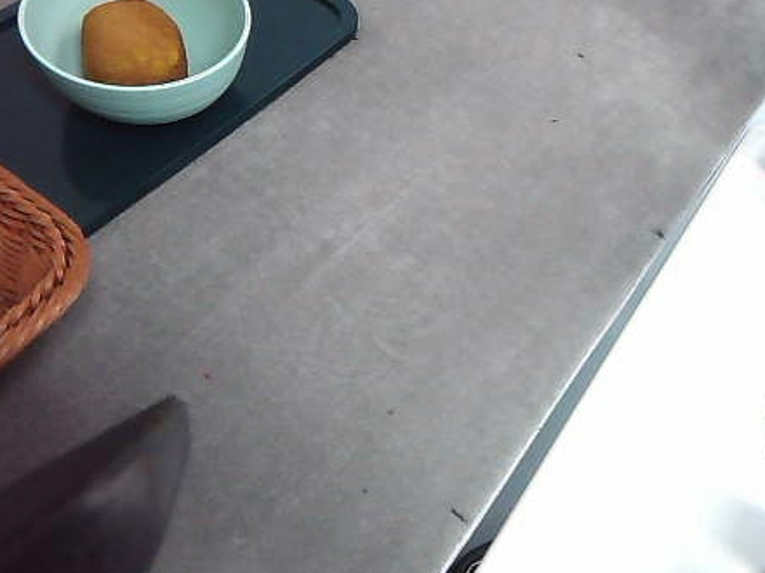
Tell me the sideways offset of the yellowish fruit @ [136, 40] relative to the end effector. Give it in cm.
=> left: 19.6
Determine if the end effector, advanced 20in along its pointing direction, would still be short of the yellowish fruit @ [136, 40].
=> Nope.
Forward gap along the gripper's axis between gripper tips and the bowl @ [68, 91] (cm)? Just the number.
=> 32.0
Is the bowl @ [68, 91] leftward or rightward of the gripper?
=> left
